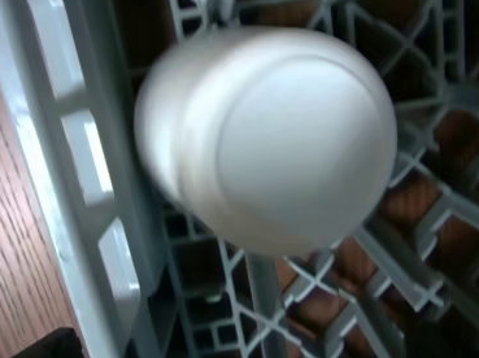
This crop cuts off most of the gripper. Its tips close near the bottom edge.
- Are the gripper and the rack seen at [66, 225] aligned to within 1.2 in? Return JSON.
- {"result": false}
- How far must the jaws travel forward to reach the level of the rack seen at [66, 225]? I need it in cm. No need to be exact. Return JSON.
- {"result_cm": 4}
